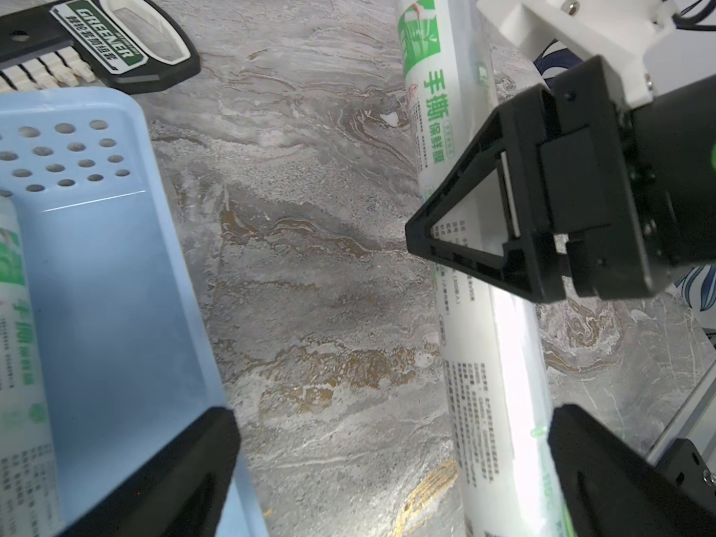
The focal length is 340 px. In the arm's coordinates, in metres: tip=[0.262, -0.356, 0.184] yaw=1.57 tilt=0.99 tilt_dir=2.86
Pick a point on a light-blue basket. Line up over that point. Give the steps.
Light-blue basket: pixel (55, 147)
Where the gripper would land: (299, 424)
Offset right in the image ~ -0.161 m
Offset up in the image ~ 0.132 m
Image right, in the arm's axes = (cos(yaw), sin(yaw)) = (cos(1.57), sin(1.57)) = (0.001, 1.000)
Image up, in the arm's axes = (-sin(yaw), cos(yaw)) = (-1.000, 0.001)
Move = offset right * image right + offset up * image up = -0.161 * (0.001, 1.000) + 0.132 * (-1.000, 0.001) = (-0.132, -0.161) m
New position = tip + move = (0.262, -0.356) + (-0.132, -0.161) = (0.130, -0.517) m
Length of the move = sqrt((-0.132)**2 + (-0.161)**2) = 0.208 m
Already lined up (within 0.02 m)? 0.208 >= 0.02, so no
